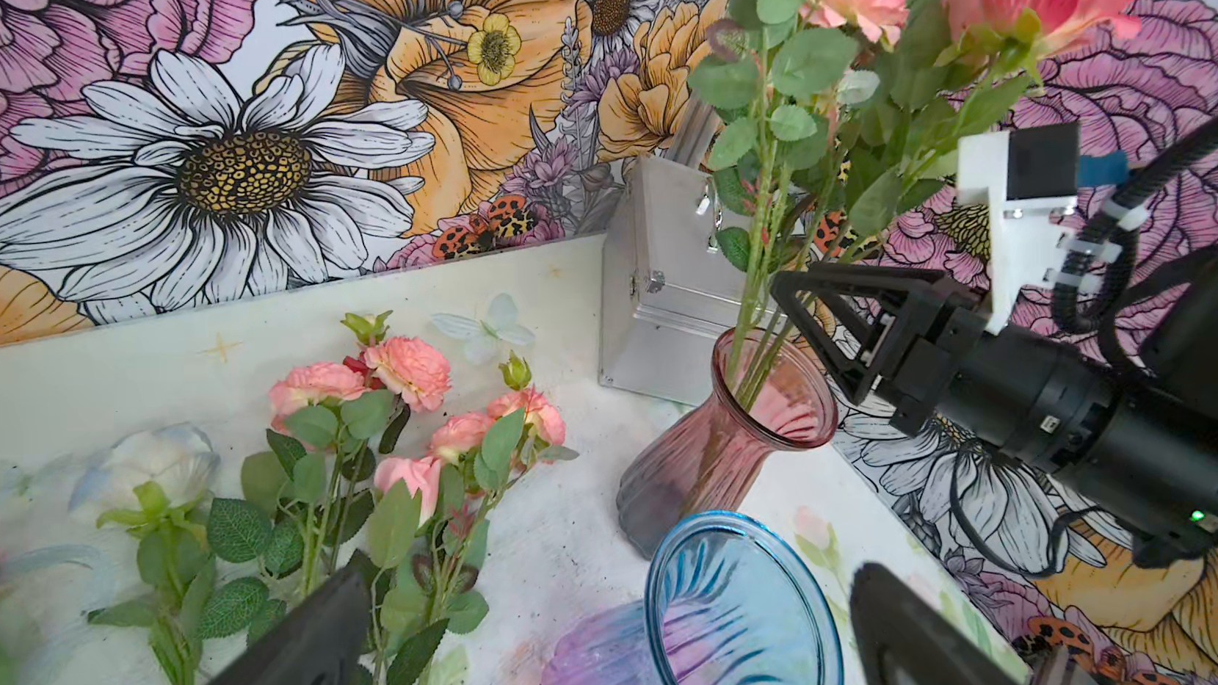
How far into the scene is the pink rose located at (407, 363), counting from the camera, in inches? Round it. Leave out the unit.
17
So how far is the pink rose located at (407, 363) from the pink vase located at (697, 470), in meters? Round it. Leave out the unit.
0.26
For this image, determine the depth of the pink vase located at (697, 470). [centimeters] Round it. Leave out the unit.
40
